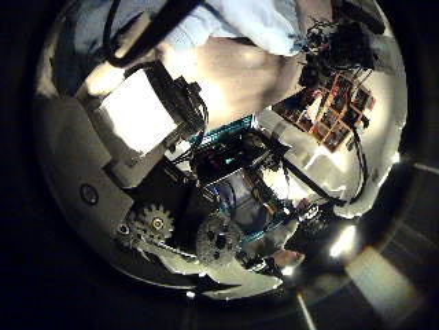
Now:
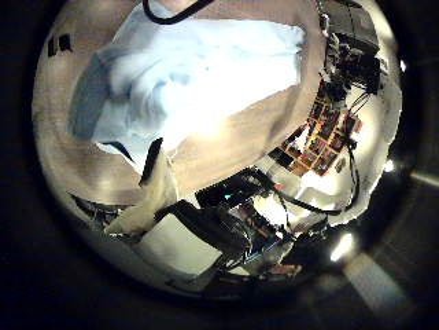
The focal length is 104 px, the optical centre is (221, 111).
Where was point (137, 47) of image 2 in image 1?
out of view
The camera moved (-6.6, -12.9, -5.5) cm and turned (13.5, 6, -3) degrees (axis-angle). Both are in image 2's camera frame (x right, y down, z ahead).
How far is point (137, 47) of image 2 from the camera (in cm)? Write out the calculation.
Match in image 1: out of view, so can't triangulate
Depth by eye ≈ 9.0 cm
